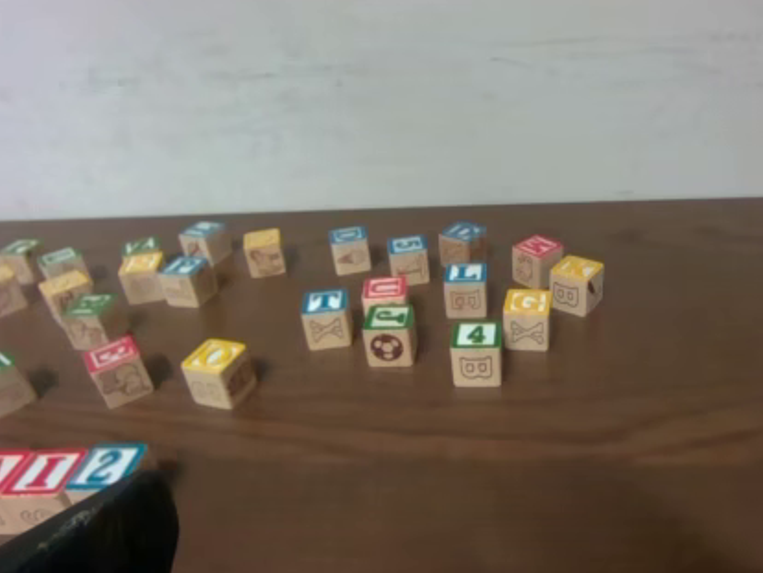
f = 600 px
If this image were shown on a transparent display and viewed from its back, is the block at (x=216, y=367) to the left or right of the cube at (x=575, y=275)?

right

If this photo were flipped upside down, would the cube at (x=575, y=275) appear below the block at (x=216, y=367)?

yes

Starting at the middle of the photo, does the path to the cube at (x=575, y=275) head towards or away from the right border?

towards

